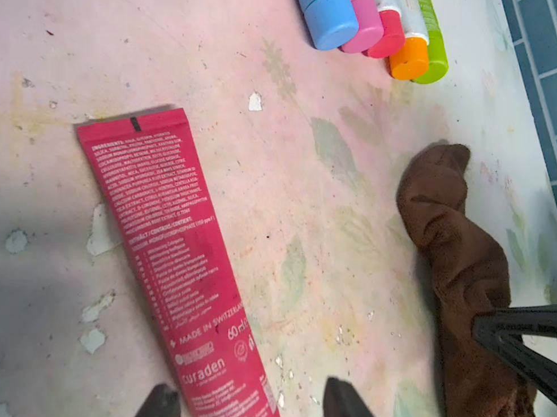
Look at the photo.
Aligning the claw with the red toothpaste tube at pixel 140,151 in the gripper's own frame takes 4.3 centimetres left and 2.7 centimetres up.
In the wrist camera image, the vertical offset of the brown terry cloth at pixel 487,393 from the gripper's pointing line is 12.6 centimetres down.
Relative to the gripper's fingertips, the green tube at pixel 438,54 is positioned 15.0 centimetres right, 2.7 centimetres up and 24.8 centimetres forward.
With respect to the fingers, the brown terry cloth at pixel 487,393 is located on the right.
Measured along the approach axis, the fingertips are short of the brown terry cloth at pixel 487,393 by 8.3 centimetres.
